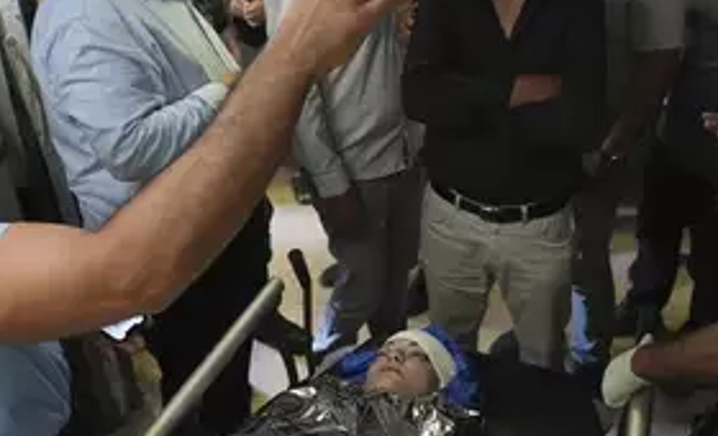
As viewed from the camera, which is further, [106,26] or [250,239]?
[250,239]

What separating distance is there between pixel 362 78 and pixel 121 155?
0.79 metres

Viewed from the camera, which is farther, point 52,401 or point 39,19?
point 39,19

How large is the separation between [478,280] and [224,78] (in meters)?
0.90

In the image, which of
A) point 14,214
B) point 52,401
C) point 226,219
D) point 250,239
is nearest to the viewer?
point 226,219

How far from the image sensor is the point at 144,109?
1725mm

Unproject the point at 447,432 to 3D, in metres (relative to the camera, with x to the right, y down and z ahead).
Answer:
(0.16, 0.38, 1.40)

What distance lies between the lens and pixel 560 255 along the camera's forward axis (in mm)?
2065

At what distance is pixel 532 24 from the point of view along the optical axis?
6.23 ft

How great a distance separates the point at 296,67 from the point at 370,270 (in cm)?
161

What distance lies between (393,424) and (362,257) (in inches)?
41.4

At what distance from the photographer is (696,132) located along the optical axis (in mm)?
2435

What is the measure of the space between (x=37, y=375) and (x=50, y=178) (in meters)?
1.58

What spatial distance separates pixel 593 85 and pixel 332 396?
1.01 m

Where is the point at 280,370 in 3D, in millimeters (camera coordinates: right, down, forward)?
(-285, 557, 2878)

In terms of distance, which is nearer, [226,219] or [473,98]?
[226,219]

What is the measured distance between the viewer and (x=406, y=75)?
1987 millimetres

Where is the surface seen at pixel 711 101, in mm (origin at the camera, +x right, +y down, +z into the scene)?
(1102, -367, 2386)

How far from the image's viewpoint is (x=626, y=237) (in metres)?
3.57

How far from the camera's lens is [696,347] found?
130cm

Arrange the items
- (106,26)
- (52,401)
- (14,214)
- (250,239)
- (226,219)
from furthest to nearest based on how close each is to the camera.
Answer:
1. (14,214)
2. (250,239)
3. (106,26)
4. (52,401)
5. (226,219)

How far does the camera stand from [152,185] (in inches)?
35.3

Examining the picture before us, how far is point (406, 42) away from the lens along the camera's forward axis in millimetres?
2188
